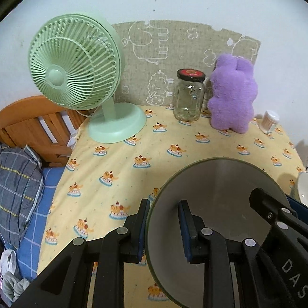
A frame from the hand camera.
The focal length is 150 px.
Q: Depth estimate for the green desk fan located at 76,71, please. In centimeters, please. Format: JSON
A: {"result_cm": 17.6}
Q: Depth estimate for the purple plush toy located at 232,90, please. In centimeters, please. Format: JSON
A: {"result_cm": 30.3}
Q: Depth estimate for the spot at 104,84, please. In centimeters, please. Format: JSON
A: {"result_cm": 21.7}
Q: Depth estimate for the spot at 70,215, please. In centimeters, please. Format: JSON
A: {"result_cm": 24.0}
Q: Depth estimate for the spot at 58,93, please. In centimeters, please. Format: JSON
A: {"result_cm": 21.2}
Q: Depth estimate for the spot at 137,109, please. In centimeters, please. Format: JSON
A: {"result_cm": 41.8}
